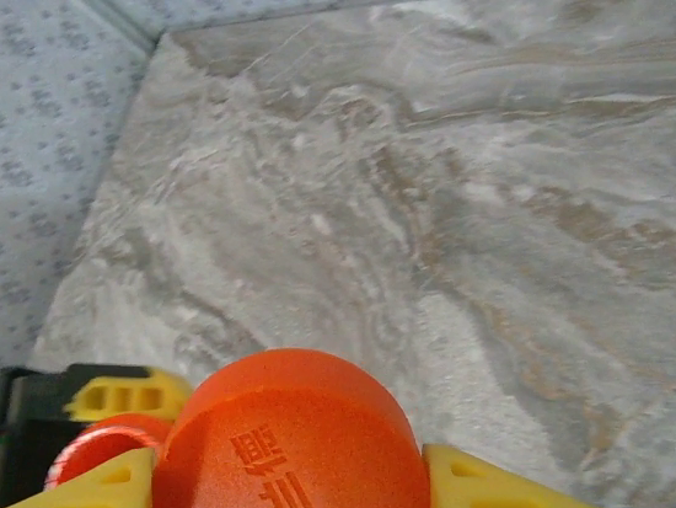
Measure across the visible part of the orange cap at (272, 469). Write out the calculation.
True span: about 4.6 cm
Endpoints: (155, 469), (425, 469)
Apparent span = 425 - 155 = 270 px
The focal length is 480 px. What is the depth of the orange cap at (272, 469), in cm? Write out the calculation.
Depth = focal length * true span / apparent span = 480 * 4.6 / 270 = 8.2 cm
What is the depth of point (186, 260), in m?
0.592
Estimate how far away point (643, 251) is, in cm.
32.6
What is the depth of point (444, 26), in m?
0.466
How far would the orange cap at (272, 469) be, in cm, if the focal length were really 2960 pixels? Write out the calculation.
Depth = focal length * true span / apparent span = 2960 * 4.6 / 270 = 50.4 cm
